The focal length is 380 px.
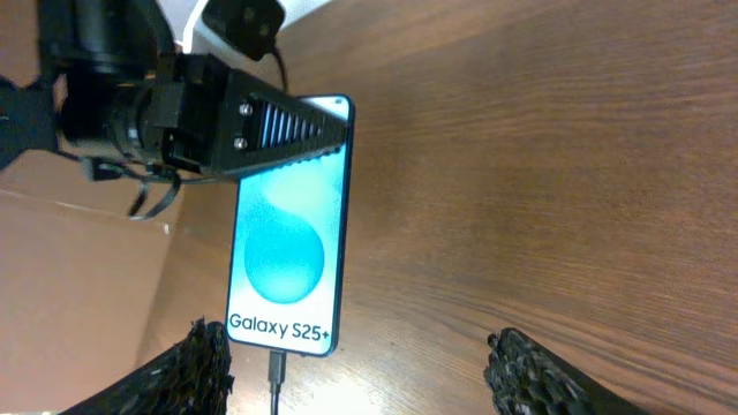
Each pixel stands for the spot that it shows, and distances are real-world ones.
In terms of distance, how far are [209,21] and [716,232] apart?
1.025ft

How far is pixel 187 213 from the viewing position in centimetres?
82.5

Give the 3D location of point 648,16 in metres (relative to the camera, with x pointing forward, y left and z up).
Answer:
(0.249, -0.190, 0.127)

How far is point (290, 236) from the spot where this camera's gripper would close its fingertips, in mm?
144

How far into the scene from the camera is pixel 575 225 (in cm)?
24.8

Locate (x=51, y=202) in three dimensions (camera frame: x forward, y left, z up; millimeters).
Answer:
(731, 620, 8)

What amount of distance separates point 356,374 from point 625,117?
301 mm

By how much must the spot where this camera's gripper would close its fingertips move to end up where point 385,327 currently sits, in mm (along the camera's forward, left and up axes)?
(245, -18, -76)

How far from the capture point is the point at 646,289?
0.695ft

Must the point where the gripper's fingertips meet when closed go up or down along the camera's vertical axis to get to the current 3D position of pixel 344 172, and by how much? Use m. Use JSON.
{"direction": "up", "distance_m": 0.055}

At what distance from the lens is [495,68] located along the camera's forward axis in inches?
12.95

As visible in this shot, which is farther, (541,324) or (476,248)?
(476,248)

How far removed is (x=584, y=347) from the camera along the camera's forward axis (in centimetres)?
22.6

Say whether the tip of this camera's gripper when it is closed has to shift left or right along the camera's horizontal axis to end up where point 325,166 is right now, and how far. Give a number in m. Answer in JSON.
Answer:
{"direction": "left", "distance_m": 0.024}

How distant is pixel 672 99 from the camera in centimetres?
22.7

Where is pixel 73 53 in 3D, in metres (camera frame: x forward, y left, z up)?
(0.237, 0.187, 0.098)

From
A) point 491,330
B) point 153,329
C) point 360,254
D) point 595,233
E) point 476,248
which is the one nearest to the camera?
point 595,233

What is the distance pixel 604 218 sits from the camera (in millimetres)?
236

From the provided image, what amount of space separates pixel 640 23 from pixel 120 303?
98.0 cm

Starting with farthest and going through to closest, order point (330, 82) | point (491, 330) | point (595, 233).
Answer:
1. point (330, 82)
2. point (491, 330)
3. point (595, 233)

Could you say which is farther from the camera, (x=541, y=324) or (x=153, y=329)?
(x=153, y=329)

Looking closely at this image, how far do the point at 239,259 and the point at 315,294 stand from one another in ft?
0.186

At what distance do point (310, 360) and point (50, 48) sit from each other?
0.345 meters

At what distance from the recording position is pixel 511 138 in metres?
0.299

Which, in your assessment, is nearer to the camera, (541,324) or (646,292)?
(646,292)

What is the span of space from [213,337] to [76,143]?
24.1 centimetres

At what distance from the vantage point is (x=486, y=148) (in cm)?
31.4
